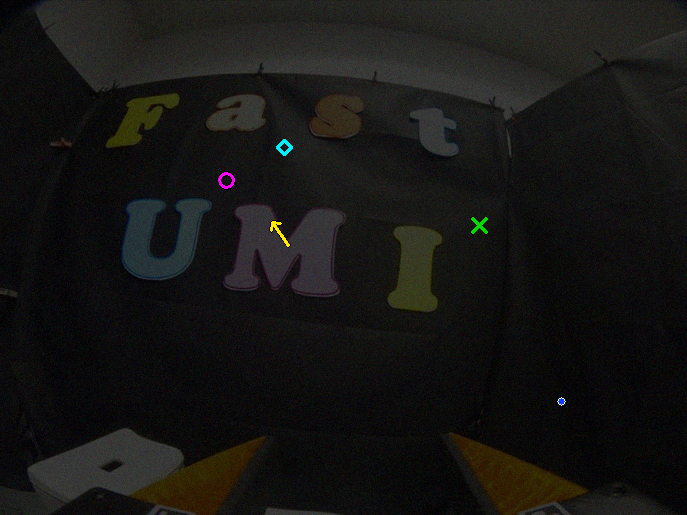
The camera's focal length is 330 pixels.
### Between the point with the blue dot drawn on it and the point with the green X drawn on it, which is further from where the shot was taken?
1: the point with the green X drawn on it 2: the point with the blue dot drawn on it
1

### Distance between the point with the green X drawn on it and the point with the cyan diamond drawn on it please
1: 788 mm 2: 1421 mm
1

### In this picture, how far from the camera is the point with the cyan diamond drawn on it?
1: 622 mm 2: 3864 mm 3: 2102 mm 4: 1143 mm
4

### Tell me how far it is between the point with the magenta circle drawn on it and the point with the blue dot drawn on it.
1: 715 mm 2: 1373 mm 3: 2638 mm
2

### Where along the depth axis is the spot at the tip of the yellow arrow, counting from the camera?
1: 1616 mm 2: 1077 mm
2

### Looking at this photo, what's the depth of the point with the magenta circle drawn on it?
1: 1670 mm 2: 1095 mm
2

